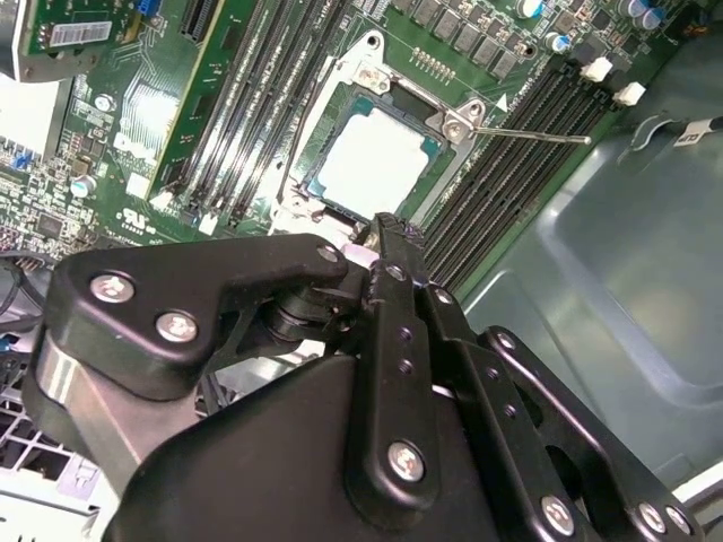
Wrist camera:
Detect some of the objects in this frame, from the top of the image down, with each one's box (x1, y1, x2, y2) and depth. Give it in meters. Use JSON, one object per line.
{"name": "green expansion card", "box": [0, 0, 698, 291], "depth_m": 0.197}
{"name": "green expansion card", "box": [23, 0, 137, 54], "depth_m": 0.133}
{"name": "black memory slot", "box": [211, 1, 324, 208], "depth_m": 0.188}
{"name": "black memory slot", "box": [192, 2, 294, 202], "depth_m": 0.196}
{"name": "black memory slot", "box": [182, 2, 267, 180], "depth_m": 0.196}
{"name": "blue capacitor", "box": [634, 8, 665, 32], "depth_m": 0.184}
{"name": "blue capacitor", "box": [545, 33, 572, 54], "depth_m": 0.187}
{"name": "black memory slot", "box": [427, 93, 563, 272], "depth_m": 0.218}
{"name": "black memory slot", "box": [433, 94, 593, 277], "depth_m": 0.224}
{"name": "blue capacitor", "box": [70, 175, 97, 199], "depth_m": 0.215}

